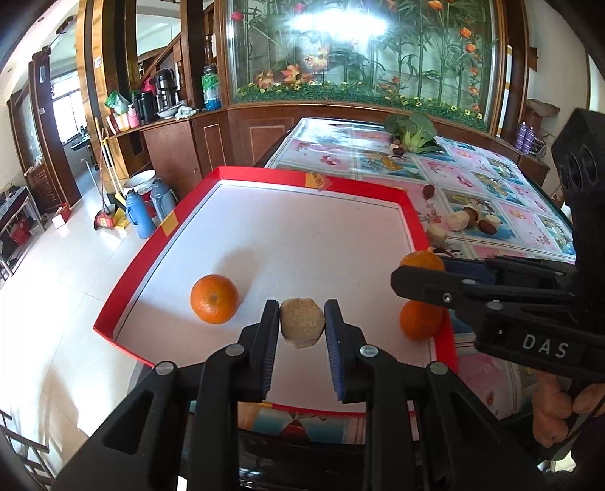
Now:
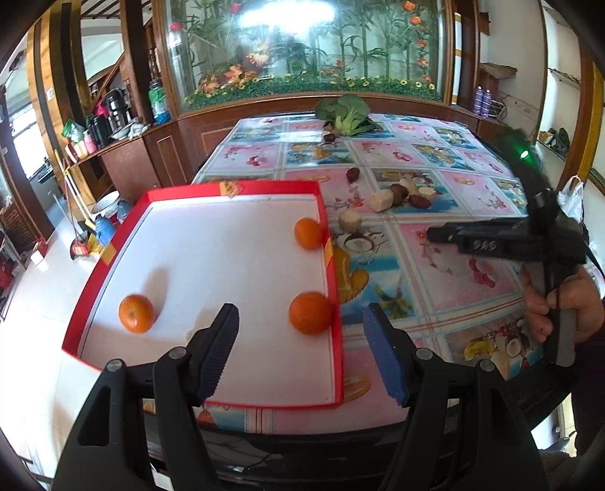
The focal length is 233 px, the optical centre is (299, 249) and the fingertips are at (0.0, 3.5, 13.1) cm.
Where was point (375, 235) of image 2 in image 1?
[455, 252]
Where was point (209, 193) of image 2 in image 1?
[290, 181]
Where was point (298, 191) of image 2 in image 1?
[384, 197]
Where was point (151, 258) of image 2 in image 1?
[222, 238]
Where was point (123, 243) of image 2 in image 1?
[186, 216]
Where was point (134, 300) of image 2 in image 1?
[219, 283]
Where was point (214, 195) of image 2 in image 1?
[296, 185]
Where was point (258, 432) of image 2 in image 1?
[356, 443]
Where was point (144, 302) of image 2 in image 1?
[230, 287]
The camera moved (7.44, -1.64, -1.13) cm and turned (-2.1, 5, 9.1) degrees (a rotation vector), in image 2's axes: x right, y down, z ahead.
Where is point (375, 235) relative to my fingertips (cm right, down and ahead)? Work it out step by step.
Match in image 1: (455, 252)
Lens distortion: too large to triangulate
Depth ≈ 25.8 cm
Right of the camera ≈ 8.6 cm
Down from the camera ≈ -1.6 cm
Offset = (right, down, depth) - fingertips = (8.6, -1.6, 25.8) - (0.0, 3.5, 13.1) = (8.6, -5.1, 12.7) cm
If I closed now, would that point be between the fingertips? no
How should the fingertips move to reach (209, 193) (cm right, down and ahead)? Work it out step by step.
Match in image 1: (290, 181)
Lens distortion: too large to triangulate
Depth ≈ 30.1 cm
Right of the camera ≈ -12.6 cm
Down from the camera ≈ -7.8 cm
Offset = (right, down, depth) - fingertips = (-12.6, -7.8, 30.1) - (0.0, 3.5, 13.1) = (-12.6, -11.3, 17.0) cm
If I closed now, would that point be between the fingertips? no
